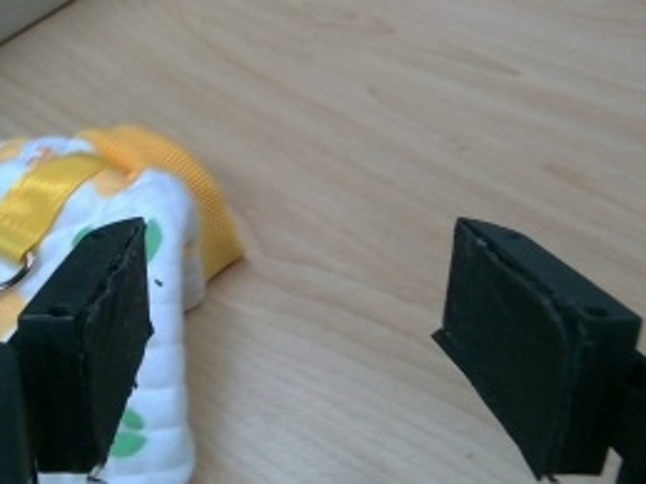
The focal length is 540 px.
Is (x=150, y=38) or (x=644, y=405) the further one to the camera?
(x=150, y=38)

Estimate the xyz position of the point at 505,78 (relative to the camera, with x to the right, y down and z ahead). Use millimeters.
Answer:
(89, -82, 281)

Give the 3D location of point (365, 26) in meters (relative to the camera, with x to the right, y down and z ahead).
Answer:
(0.023, -0.123, 0.311)

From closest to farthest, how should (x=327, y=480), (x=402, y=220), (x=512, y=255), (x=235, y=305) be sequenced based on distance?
(x=512, y=255)
(x=327, y=480)
(x=235, y=305)
(x=402, y=220)

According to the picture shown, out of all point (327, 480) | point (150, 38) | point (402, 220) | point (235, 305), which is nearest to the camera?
point (327, 480)

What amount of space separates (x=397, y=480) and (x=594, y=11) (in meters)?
0.28

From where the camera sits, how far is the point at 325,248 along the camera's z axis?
0.723ft

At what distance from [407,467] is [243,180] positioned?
134 millimetres

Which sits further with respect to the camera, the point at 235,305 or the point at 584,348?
the point at 235,305

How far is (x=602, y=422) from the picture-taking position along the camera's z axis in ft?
0.25

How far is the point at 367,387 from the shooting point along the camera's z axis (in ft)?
0.62

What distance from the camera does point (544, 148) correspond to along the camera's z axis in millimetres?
252

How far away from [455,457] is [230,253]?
103 mm

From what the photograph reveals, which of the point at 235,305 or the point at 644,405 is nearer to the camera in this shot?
the point at 644,405

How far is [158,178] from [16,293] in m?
0.06

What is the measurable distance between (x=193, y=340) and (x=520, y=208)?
0.463ft

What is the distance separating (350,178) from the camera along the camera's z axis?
24.2 centimetres

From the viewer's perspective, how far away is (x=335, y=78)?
28.3 cm

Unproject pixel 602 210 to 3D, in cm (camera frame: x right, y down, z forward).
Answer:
(11.0, -1.3, 23.2)

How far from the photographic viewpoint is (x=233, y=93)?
27.8 cm

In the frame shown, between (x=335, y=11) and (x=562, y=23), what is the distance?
12.3 cm

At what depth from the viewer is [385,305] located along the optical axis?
0.21m

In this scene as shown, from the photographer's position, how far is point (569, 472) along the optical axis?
0.08 metres
